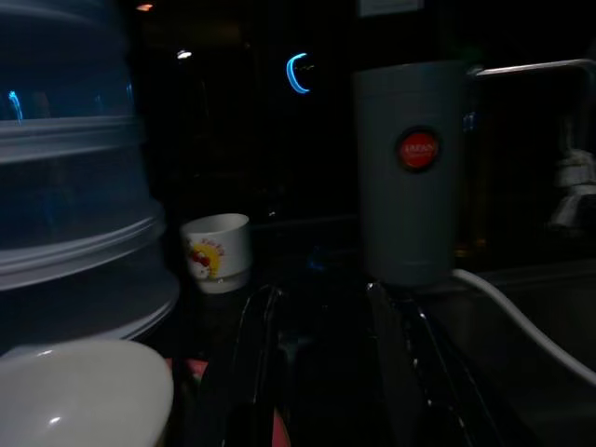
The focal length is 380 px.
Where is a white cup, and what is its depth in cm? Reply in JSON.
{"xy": [216, 239], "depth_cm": 44.4}
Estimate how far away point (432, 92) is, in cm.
37.7
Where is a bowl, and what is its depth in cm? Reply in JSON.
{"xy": [79, 393], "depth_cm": 23.4}
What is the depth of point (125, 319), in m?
0.382
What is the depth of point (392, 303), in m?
0.088
